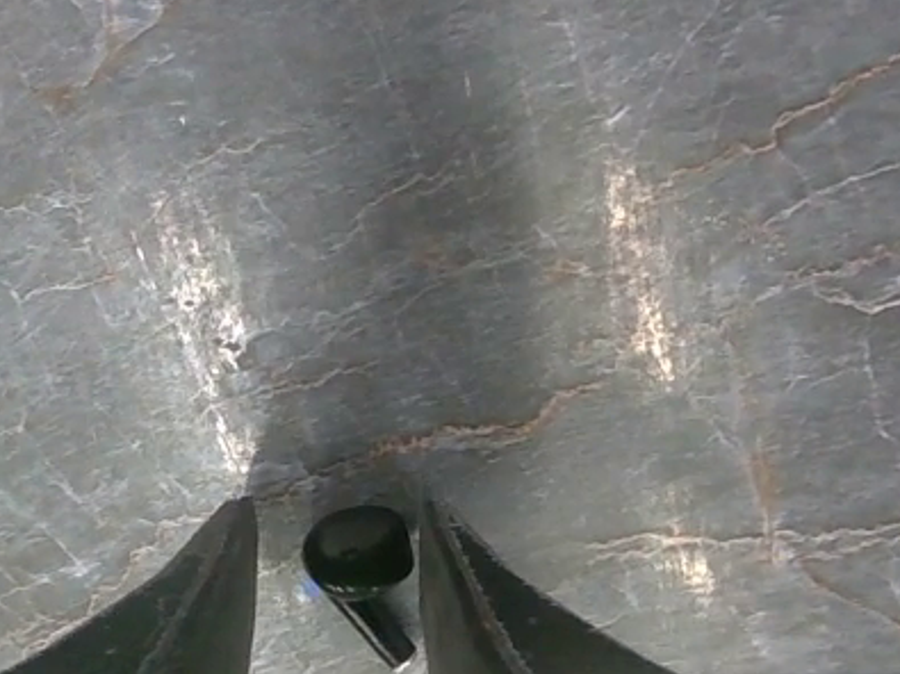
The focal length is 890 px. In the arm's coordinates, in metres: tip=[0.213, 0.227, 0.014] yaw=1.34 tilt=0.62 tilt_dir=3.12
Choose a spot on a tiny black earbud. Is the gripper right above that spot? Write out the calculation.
Tiny black earbud: at (358, 556)
Where the gripper would land: (339, 522)
Offset right in the image ~ 0.003 m
Offset up in the image ~ -0.005 m
Image right, in the arm's axes = (cos(yaw), sin(yaw)) = (cos(1.34), sin(1.34)) = (0.229, 0.973)
Image up, in the arm's axes = (-sin(yaw), cos(yaw)) = (-0.973, 0.229)
Move = offset right * image right + offset up * image up = 0.003 * (0.229, 0.973) + (-0.005) * (-0.973, 0.229) = (0.006, 0.002) m
Goal = tip + move = (0.213, 0.227) + (0.006, 0.002) = (0.219, 0.229) m
Length of the move = sqrt(0.006**2 + 0.002**2) = 0.006 m
Lined up (within 0.02 m)? 0.006 < 0.02, so yes
